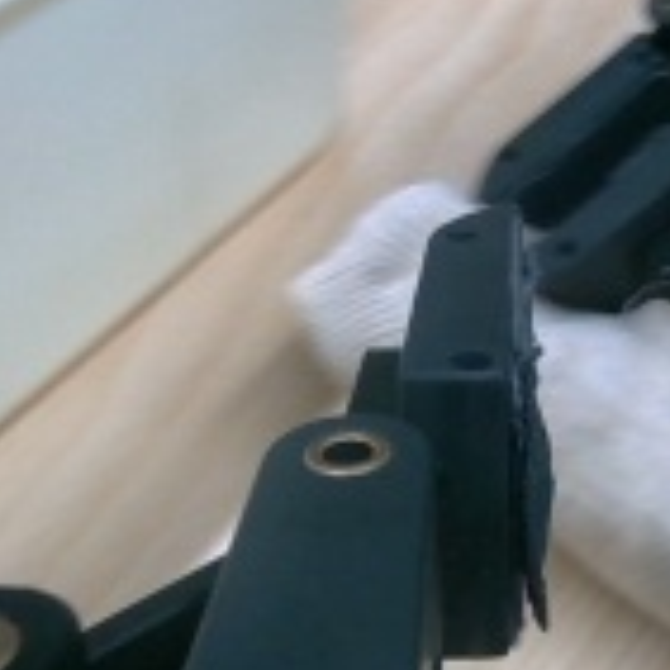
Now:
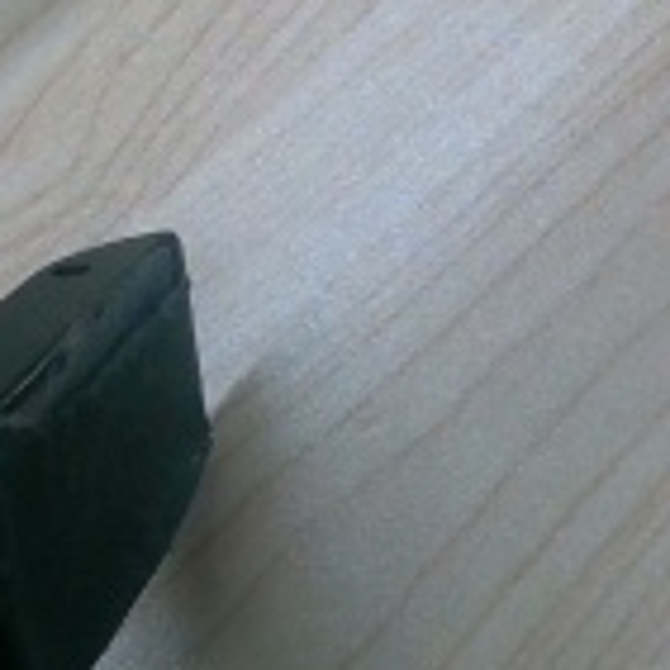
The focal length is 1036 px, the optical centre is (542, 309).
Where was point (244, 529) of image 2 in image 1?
out of view
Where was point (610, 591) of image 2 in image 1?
out of view
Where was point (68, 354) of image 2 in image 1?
on the gripper
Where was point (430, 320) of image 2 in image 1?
out of view
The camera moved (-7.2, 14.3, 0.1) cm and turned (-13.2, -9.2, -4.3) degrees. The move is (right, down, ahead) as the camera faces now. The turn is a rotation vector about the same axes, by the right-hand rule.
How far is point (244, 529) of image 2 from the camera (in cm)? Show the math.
In image 1: out of view, so can't triangulate
Depth ≈ 9.8 cm
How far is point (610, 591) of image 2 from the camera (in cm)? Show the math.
In image 1: out of view, so can't triangulate
Depth ≈ 9.6 cm
